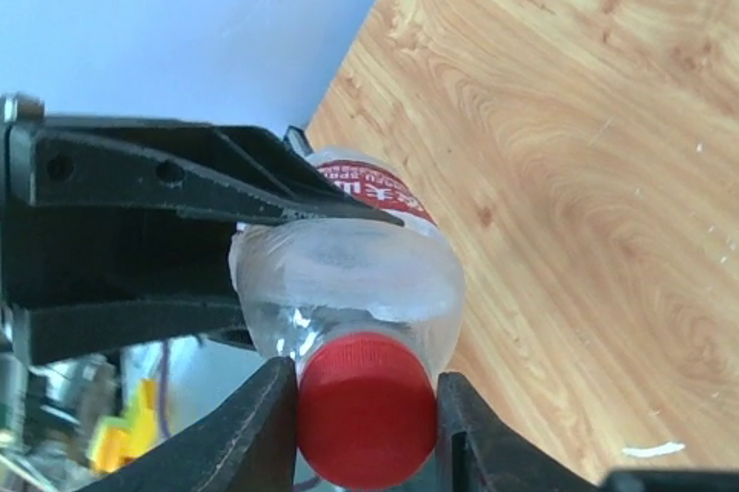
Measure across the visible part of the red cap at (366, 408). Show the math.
Real span: about 3.4 cm
Edges: (366, 332), (366, 489)
Span in the image = 489 - 332 = 157 px
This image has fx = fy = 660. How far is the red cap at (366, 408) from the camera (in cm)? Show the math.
Depth = focal length * real span / span in the image = 660 * 3.4 / 157 = 14.3 cm
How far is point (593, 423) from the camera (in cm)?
36.6
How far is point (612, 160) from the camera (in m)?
0.395
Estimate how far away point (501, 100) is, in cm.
49.2
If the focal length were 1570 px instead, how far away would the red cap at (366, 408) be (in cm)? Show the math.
Depth = focal length * real span / span in the image = 1570 * 3.4 / 157 = 34.0 cm
